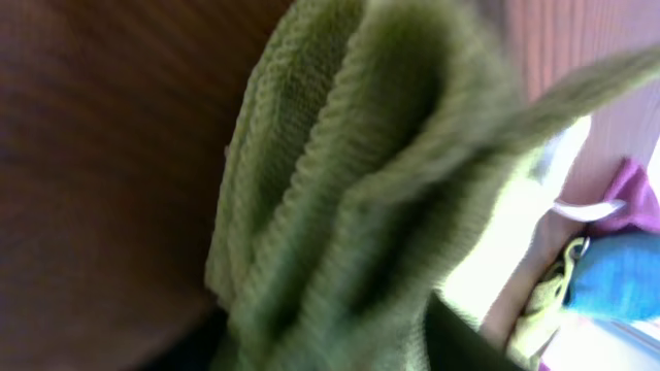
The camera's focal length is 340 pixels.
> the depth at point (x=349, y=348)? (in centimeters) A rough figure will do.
8
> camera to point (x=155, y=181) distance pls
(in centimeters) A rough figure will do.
7
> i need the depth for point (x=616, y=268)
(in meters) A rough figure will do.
0.40
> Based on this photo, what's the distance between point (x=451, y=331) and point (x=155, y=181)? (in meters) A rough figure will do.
0.07
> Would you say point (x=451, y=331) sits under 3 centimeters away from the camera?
no
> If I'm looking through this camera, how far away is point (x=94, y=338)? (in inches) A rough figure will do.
3
